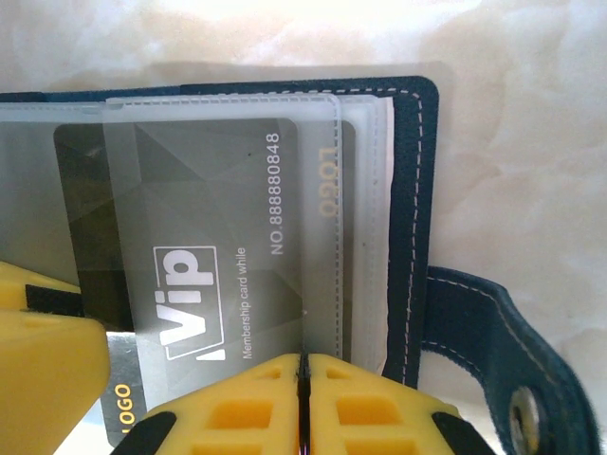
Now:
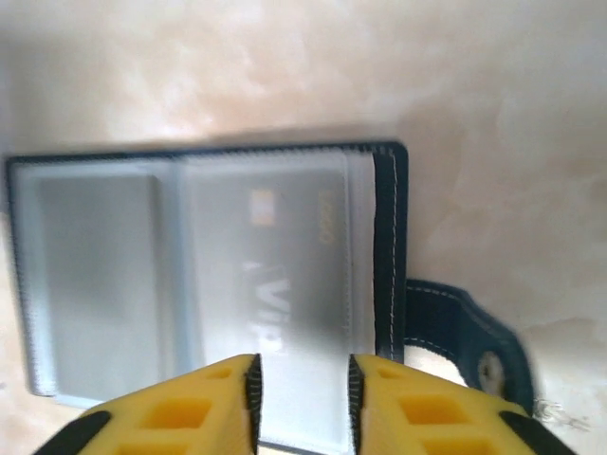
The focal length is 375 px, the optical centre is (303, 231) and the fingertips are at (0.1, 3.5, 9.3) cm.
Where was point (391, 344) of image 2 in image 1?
[405, 345]
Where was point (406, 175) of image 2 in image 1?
[434, 128]
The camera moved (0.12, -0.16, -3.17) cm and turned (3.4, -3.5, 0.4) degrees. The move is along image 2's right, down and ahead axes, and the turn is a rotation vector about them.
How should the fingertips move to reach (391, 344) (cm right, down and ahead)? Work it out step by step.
Match in image 1: (405, 345)
Lens distortion: small
Without the rotation = (405, 345) rotated by (-3.4, 3.5, -0.4) degrees = (433, 371)
Shift in x = 433 - 391 = 42 px
Pixels from centre = 433 - 303 = 130 px
Depth = (focal length · move right - pixels from centre · move ahead) / shift = (375 · 0.12 - 130 · (-3.17)) / 42 = (45 - (-412.1)) / 42 = 457.1 / 42 = 10.9 cm
Right of the camera = (x - centre x) · depth / focal length = (391 - 303) · 10.9 / 375 = 2.6 cm
Down from the camera = (y - centre y) · depth / focal length = (344 - 231) · 10.9 / 375 = 3.3 cm
From the fingertips = (right, down, depth) - fingertips = (2.6, 3.3, 10.9) - (0.1, 3.5, 9.3) = (2.5, -0.2, 1.6) cm
Between the fingers? maybe
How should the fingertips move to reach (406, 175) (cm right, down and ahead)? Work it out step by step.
Match in image 1: (434, 128)
Lens distortion: small
Without the rotation = (434, 128) rotated by (-3.4, 3.5, -0.4) degrees = (457, 148)
Shift in x = 457 - 406 = 51 px
Pixels from centre = 457 - 303 = 154 px
Depth = (focal length · move right - pixels from centre · move ahead) / shift = (375 · 0.12 - 154 · (-3.17)) / 51 = (45 - (-488.18)) / 51 = 533.18 / 51 = 10.5 cm
Right of the camera = (x - centre x) · depth / focal length = (406 - 303) · 10.5 / 375 = 2.9 cm
Down from the camera = (y - centre y) · depth / focal length = (175 - 231) · 10.5 / 375 = -1.6 cm
From the fingertips = (right, down, depth) - fingertips = (2.9, -1.6, 10.5) - (0.1, 3.5, 9.3) = (2.8, -5.1, 1.2) cm
Between the fingers? no
